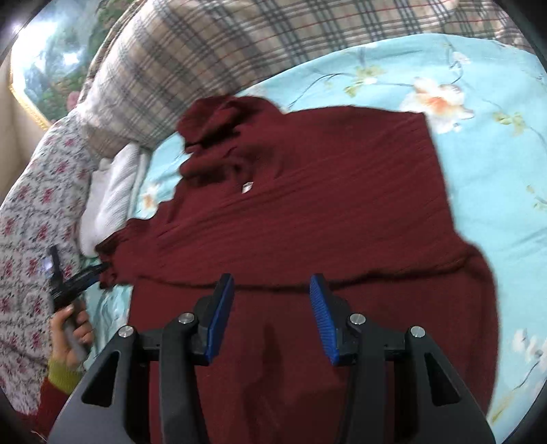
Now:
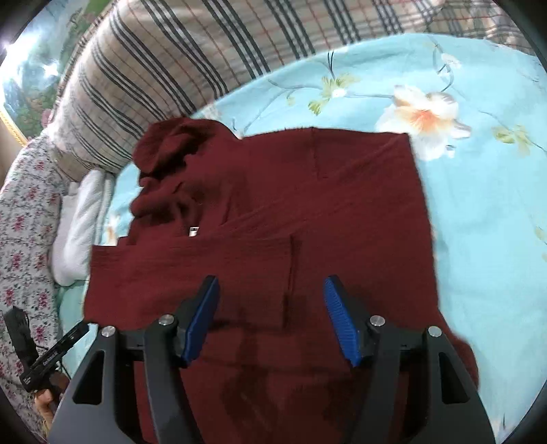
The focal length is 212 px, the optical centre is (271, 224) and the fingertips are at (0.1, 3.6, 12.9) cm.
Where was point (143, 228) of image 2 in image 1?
[190, 190]
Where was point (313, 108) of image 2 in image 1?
[350, 91]
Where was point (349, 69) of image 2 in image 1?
[377, 62]
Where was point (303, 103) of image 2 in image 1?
[339, 88]
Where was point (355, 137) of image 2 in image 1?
[384, 114]
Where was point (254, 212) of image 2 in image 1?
[299, 172]
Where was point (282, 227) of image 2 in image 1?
[322, 184]
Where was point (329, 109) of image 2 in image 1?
[362, 93]
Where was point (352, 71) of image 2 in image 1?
[380, 64]
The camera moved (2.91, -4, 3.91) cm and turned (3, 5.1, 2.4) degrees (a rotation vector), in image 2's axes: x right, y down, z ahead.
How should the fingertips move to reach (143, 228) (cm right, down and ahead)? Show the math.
Match in image 1: (190, 190)
Lens distortion: too large to triangulate
Estimated depth ≈ 28.1 cm
Right of the camera ≈ -19.7 cm
Down from the camera ≈ 0.6 cm
Offset = (right, down, depth) - fingertips = (-19.7, 0.6, 28.1) - (0.1, 3.6, 12.9) = (-19.8, -3.0, 15.2) cm
Between the fingers? no
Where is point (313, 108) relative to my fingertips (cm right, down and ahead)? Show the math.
Match in image 1: (350, 91)
Lens distortion: too large to triangulate
Estimated depth ≈ 21.3 cm
Right of the camera ≈ 4.8 cm
Down from the camera ≈ -13.4 cm
Offset = (right, down, depth) - fingertips = (4.8, -13.4, 21.3) - (0.1, 3.6, 12.9) = (4.7, -17.0, 8.4) cm
Between the fingers? no
